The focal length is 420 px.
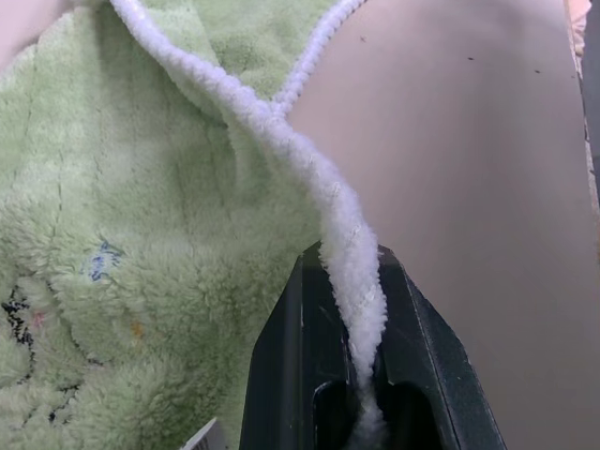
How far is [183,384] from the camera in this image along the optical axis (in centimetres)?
9.1

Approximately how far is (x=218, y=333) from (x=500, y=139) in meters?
0.15

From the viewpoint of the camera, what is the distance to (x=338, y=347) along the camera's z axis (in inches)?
2.47

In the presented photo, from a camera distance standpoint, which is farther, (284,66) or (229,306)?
(284,66)

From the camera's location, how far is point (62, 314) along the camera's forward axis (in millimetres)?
97

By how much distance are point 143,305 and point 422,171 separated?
0.12m

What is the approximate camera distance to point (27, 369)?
0.307 feet

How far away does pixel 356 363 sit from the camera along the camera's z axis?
62mm

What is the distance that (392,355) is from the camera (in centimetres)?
6.1

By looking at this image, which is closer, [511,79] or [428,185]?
[428,185]

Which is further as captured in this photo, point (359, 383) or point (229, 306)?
point (229, 306)

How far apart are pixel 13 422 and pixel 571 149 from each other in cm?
22.0

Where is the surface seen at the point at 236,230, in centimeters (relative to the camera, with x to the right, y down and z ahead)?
(-1.7, 0.2, 11.2)

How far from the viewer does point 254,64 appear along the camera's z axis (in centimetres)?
17.9

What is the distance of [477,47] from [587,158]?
0.288 ft

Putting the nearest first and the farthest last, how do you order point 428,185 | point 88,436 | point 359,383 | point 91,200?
point 359,383 < point 88,436 < point 91,200 < point 428,185

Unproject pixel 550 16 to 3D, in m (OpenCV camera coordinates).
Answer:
(0.158, -0.132, 0.260)

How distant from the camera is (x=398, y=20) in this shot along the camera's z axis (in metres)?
0.24

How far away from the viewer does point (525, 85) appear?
0.699 feet

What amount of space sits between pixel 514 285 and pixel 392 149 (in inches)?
2.76

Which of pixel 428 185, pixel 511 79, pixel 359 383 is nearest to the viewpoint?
pixel 359 383

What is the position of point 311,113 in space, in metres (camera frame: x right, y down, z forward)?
(0.005, -0.047, 0.177)
